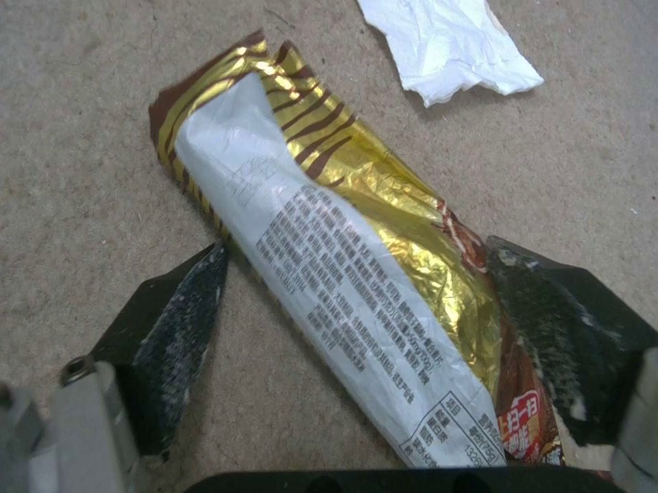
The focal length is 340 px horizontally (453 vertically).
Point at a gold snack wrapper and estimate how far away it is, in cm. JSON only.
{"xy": [421, 331], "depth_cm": 10.8}
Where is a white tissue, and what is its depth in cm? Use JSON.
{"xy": [449, 45], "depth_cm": 21.8}
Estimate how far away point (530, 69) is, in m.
0.244
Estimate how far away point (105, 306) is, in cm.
11.1
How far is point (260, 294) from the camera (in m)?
0.128
